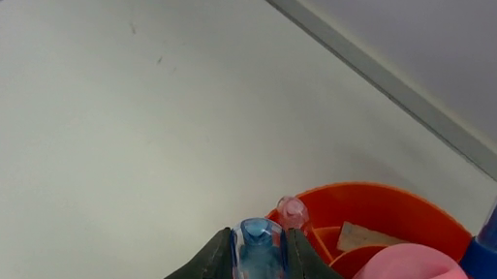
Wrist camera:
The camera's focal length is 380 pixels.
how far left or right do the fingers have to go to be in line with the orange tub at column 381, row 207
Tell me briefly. Probably 6.9 cm right.
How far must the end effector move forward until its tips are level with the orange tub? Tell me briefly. About 5.6 cm, forward only.
